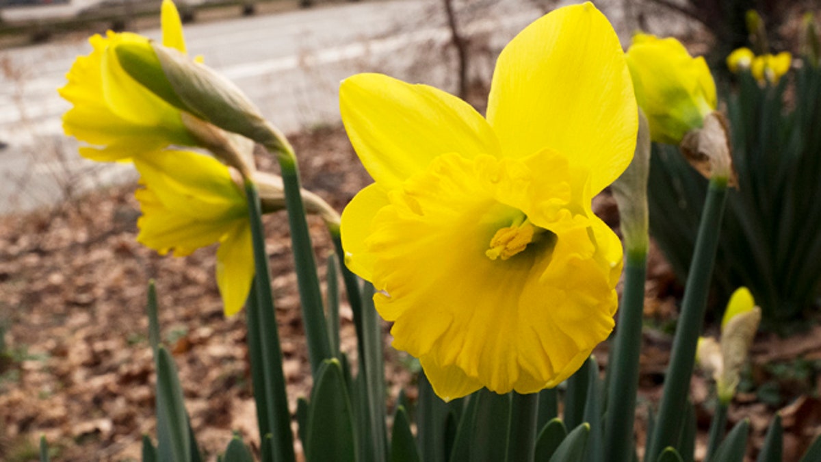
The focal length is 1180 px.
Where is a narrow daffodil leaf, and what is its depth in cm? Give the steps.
Position in the image: (374, 376)
Edges: (368, 283), (379, 458)
Size in pixels = sqrt((379 - 368)^2 + (458 - 283)^2) = 175 px
Real size ≈ 5.0 cm
Depth = focal length * real size / size in pixels = 1180 * 5.0 / 175 = 33.7 cm
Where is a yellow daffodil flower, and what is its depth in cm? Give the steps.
Position in the image: (196, 216)
Edges: (152, 154), (249, 289)
Size in pixels = sqrt((249 - 152)^2 + (289 - 154)^2) = 166 px
Real size ≈ 4.7 cm
Depth = focal length * real size / size in pixels = 1180 * 4.7 / 166 = 33.4 cm
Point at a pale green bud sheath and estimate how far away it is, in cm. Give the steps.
Position in the image: (198, 93)
Edges: (116, 47), (292, 148)
Size in pixels = sqrt((292 - 116)^2 + (148 - 47)^2) = 203 px
Real size ≈ 5.1 cm
Depth = focal length * real size / size in pixels = 1180 * 5.1 / 203 = 29.6 cm
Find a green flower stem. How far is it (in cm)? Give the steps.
Position in the image: (304, 266)
Edges: (287, 156), (316, 371)
Size in pixels = sqrt((316 - 287)^2 + (371 - 156)^2) = 217 px
Real size ≈ 5.8 cm
Depth = focal length * real size / size in pixels = 1180 * 5.8 / 217 = 31.5 cm
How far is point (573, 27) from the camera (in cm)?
24.2
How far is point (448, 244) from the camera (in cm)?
25.0
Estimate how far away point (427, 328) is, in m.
0.245
